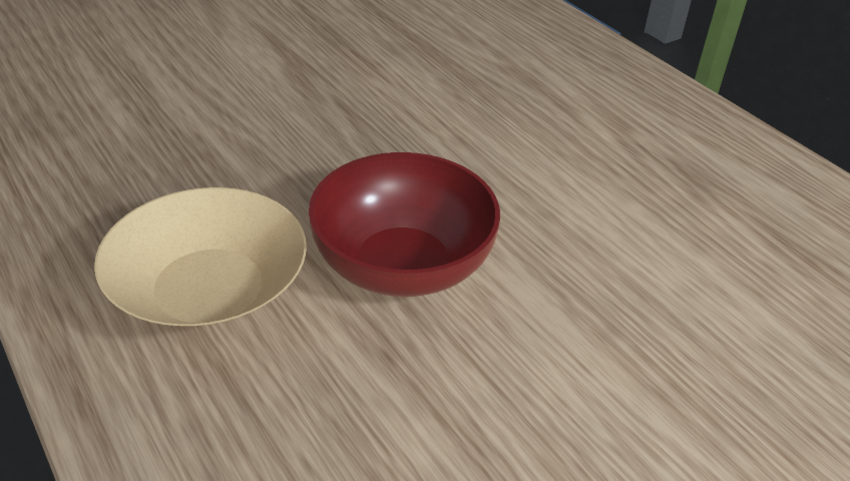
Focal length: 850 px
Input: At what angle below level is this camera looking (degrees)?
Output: 41 degrees
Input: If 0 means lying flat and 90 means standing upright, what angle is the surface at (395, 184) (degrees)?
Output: 61 degrees
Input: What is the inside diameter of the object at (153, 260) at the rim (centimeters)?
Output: 13 cm
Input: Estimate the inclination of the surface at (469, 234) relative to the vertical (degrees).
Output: 46 degrees
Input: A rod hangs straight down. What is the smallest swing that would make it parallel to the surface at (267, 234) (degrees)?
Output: 44 degrees
